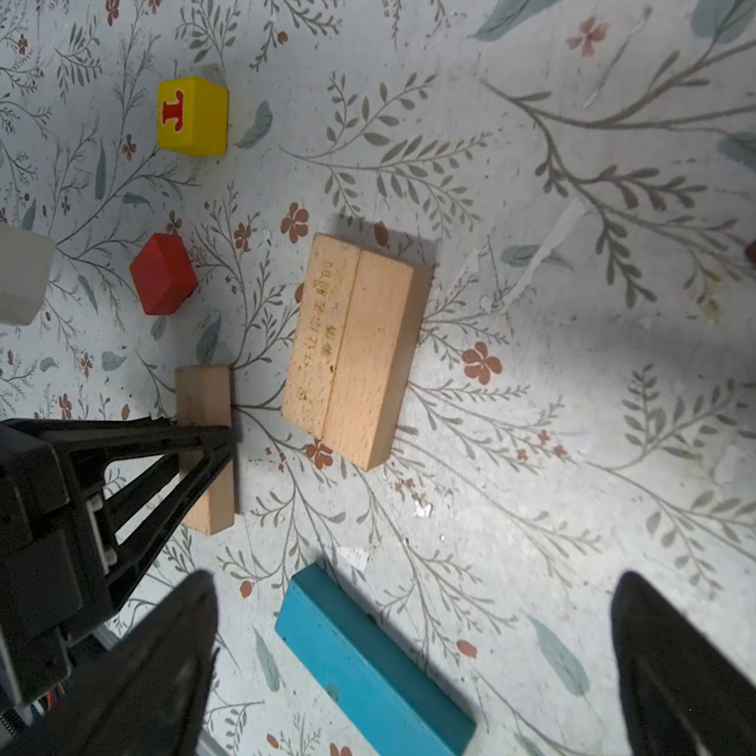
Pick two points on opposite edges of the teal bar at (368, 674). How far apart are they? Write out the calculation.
Real size ≈ 3.3 cm
Edges: (338, 704), (397, 646)
Apparent size = √((397 - 338)² + (704 - 646)²) = 83 px
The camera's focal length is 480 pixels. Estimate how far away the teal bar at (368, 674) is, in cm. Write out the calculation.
Depth = focal length · real size / apparent size = 480 · 3.3 / 83 = 19.1 cm
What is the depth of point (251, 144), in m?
0.227
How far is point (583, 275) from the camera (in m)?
0.150
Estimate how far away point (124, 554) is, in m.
0.187
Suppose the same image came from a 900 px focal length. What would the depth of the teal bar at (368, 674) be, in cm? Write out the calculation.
Depth = focal length · real size / apparent size = 900 · 3.3 / 83 = 35.8 cm
